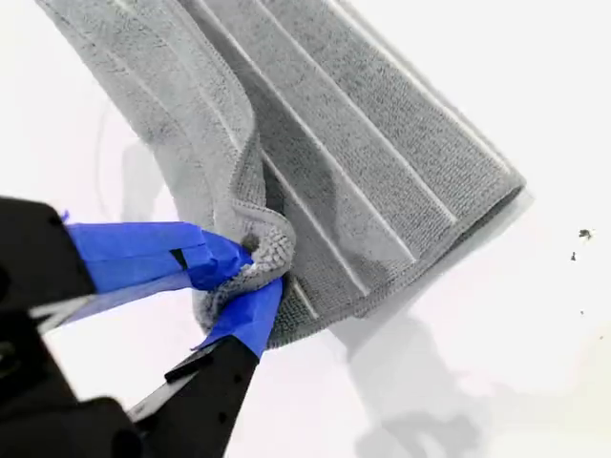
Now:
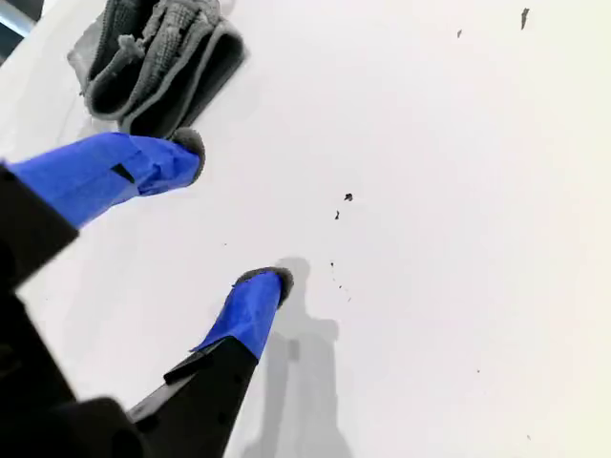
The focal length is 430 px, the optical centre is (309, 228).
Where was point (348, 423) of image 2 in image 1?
out of view
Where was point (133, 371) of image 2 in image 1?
[361, 422]
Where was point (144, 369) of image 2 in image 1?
[375, 422]
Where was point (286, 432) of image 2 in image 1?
out of view
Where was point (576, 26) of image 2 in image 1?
out of view
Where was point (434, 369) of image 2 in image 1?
out of view
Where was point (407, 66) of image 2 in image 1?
out of view
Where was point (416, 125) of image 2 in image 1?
out of view
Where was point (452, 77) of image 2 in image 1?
out of view
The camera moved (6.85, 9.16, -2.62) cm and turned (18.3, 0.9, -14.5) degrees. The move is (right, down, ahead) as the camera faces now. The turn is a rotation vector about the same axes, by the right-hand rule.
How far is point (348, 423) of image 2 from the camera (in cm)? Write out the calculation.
Same point in image 1: out of view, so can't triangulate
Estimated depth ≈ 13.2 cm
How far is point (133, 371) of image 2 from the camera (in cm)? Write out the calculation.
Same point in image 1: (361, 422)
Lens distortion: small
Corrected for the turn = (361, 422) rotated by (-18.3, -0.9, 14.5) degrees = (283, 630)
Disparity in y = 630 − 371 = 259 px
Pixels from centre = 630 − 228 = 402 px
Depth = (focal length × move down − pixels from centre × move ahead) ÷ disparity = (430 × 9.16 − 402 × (-2.62)) ÷ 259 = (3938.8 − (-1053.24)) ÷ 259 = 4992.04 ÷ 259 = 19.3 cm
